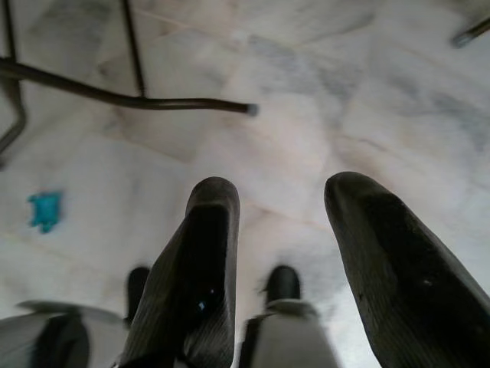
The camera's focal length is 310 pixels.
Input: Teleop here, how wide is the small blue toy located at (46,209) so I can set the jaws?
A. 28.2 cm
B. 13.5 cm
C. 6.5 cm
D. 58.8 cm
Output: C
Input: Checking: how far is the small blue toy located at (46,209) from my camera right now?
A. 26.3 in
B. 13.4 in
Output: A
